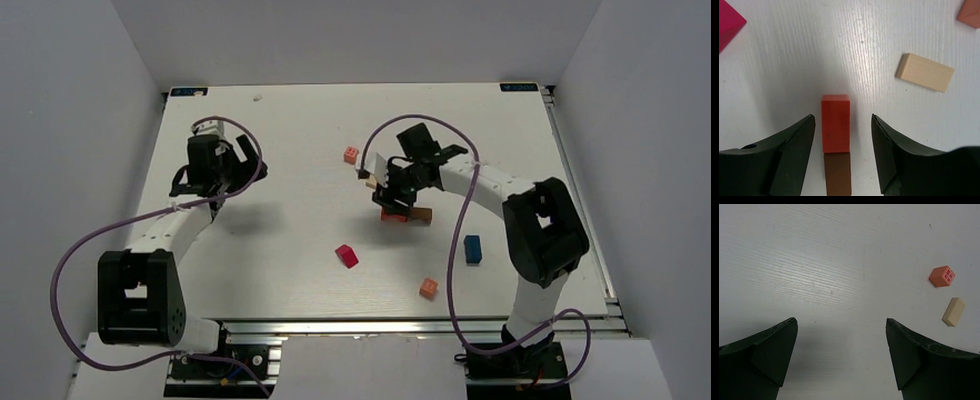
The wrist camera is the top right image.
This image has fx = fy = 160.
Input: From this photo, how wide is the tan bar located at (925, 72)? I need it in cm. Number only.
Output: 3.0
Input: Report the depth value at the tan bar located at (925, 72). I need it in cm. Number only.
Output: 17.9
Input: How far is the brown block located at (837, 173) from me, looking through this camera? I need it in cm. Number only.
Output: 18.1
